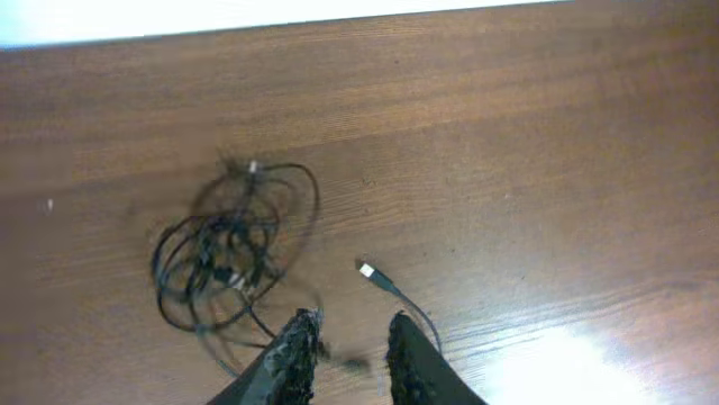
| the plug at <367, 270> distance from lens | 404 mm |
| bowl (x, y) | No bowl visible |
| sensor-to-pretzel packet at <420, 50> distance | Pretzel packet not found |
| farther from lens, pixel <96, 210> or pixel <539, 384> | Pixel <539, 384> |
| distance from camera to pixel <411, 25> | 461 mm |
